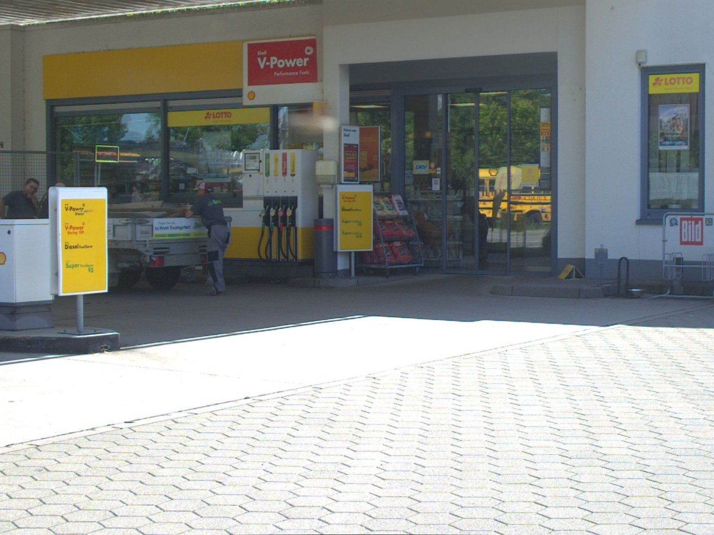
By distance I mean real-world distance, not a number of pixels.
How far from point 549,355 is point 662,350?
1035 millimetres

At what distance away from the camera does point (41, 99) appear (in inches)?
1124

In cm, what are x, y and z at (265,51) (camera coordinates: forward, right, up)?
(2389, -143, 337)

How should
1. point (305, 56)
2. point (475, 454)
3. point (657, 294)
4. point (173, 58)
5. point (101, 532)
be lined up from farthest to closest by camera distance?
1. point (173, 58)
2. point (305, 56)
3. point (657, 294)
4. point (475, 454)
5. point (101, 532)

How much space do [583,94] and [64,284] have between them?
34.2 ft

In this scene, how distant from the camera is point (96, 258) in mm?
14341

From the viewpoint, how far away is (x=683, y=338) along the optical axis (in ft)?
49.5

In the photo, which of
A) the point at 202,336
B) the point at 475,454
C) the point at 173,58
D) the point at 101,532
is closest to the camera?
the point at 101,532

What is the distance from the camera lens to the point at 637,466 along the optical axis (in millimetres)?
8636

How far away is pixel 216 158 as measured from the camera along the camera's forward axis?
3194 cm

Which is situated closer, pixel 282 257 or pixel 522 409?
pixel 522 409

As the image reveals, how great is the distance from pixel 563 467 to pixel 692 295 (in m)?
12.1

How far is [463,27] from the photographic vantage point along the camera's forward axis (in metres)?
23.3

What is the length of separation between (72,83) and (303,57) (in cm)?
626

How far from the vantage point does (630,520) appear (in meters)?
7.27

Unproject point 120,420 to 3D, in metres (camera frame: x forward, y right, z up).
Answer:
(10.40, -1.61, -1.04)

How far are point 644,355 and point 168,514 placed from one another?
7088 mm

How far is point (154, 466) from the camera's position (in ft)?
28.8

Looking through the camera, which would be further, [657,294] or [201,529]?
[657,294]

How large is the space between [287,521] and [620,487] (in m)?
1.86

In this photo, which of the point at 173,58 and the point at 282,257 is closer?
the point at 282,257

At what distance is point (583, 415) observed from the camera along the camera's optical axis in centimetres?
1030

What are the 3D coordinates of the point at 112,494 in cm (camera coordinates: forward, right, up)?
(798, -128, -118)
